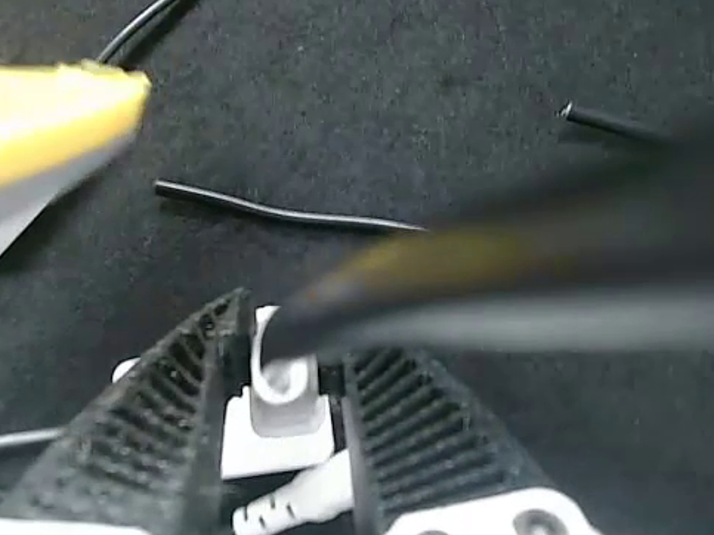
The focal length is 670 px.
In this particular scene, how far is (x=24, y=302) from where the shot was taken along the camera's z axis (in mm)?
177

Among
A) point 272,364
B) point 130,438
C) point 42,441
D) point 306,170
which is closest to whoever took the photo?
point 130,438

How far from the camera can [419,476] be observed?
8.2cm

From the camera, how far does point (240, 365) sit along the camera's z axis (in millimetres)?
114

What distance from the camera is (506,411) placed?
17.2cm

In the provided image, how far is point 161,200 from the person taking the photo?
0.609 feet

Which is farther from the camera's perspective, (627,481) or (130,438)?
(627,481)

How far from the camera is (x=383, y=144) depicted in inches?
7.57

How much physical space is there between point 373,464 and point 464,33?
15.6cm

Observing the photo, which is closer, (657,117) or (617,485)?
(617,485)

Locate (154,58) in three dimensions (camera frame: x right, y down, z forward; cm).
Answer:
(-6.1, -6.3, 19.8)

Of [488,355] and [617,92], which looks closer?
[488,355]

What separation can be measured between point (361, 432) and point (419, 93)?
0.130 m

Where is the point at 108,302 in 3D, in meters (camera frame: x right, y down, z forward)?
(-0.066, 0.009, 0.177)

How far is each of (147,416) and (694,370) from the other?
0.142 meters

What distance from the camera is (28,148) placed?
0.277ft

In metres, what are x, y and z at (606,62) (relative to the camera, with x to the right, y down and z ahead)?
(0.075, -0.062, 0.202)

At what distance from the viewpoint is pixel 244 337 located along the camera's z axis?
115 millimetres

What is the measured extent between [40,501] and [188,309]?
0.330ft

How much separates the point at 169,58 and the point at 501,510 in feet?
0.553

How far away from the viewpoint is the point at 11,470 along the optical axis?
0.166 meters

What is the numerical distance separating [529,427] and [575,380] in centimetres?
1.7

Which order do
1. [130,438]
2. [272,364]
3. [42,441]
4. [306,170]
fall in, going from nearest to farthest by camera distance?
1. [130,438]
2. [272,364]
3. [42,441]
4. [306,170]
